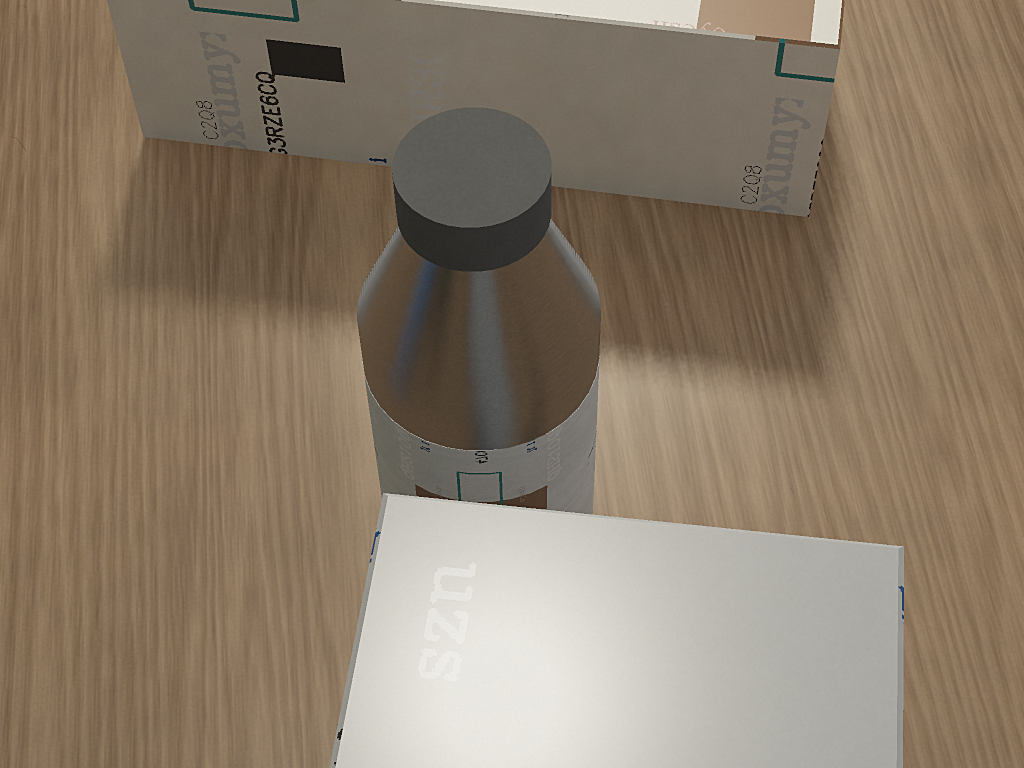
In terms of distance to the camera, between the spot at <950, 21> and the bottle at <481, 325> the larger belongs to the spot at <950, 21>.
The z-distance from the camera to the spot at <22, 312> is 50.7 cm.
Measured in 3D, the distance from the bottle at <481, 325> to the spot at <499, 247> is 2.0 cm.
The depth of the spot at <829, 42> is 46.6 cm.
From the camera's viewpoint, the closer of the spot at <277, 30> and the spot at <544, 355> is the spot at <544, 355>.
The camera sees the spot at <507, 35> at a depth of 48.2 cm.
